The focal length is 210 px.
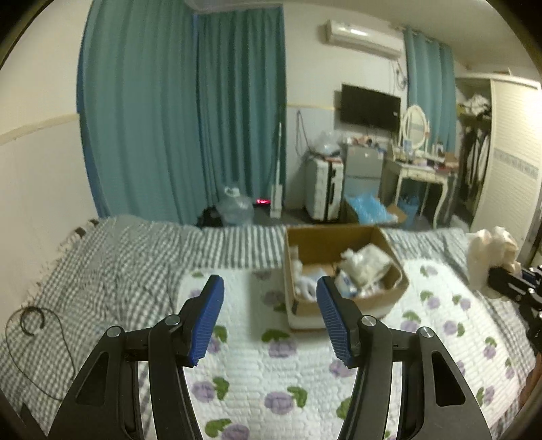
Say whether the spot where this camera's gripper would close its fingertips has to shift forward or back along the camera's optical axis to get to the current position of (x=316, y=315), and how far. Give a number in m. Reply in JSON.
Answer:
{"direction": "forward", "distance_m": 0.181}

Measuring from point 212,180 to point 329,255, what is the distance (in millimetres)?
2033

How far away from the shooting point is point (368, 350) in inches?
2.34

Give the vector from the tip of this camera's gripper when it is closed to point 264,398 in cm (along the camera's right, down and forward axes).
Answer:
(-0.7, 23.5, 12.0)

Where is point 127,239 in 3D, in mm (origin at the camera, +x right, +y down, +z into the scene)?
(-469, 39, 582)

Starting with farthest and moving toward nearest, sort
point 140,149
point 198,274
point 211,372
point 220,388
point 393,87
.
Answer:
point 393,87
point 140,149
point 198,274
point 211,372
point 220,388

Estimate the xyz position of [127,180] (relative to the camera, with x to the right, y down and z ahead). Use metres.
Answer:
(-0.798, -0.266, 0.969)

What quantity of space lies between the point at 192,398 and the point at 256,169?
2215 mm

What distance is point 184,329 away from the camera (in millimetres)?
71

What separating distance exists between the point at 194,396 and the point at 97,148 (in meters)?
1.040

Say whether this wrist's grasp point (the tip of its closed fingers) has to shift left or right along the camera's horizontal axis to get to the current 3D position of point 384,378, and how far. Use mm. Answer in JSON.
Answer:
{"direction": "right", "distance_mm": 37}

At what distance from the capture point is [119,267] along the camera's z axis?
46.2cm

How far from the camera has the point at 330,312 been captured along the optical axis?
9.1 centimetres

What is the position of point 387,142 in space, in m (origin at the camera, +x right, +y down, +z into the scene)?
(1.337, -0.968, 1.954)

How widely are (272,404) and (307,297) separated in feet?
0.629

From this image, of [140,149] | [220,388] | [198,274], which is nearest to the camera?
[220,388]

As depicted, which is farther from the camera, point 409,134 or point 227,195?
point 409,134

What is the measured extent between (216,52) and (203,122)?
2.783ft

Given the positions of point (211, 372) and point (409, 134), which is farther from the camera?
point (409, 134)

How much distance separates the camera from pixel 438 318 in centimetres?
32.7

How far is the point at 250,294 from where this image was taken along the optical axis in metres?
0.434

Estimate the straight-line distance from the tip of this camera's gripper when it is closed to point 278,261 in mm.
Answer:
397

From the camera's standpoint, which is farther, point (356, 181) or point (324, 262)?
point (356, 181)

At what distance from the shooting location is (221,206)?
67.72 inches

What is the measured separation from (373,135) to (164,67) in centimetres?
213.1

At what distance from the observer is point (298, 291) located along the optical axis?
0.315m

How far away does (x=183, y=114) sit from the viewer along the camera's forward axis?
5.115 ft
